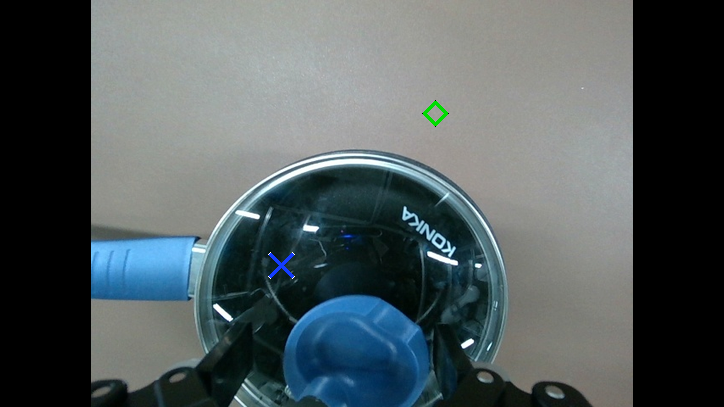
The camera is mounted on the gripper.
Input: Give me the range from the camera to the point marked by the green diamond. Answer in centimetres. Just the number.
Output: 25.4
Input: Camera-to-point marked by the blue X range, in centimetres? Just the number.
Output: 17.4
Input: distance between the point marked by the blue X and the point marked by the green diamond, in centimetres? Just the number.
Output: 16.4
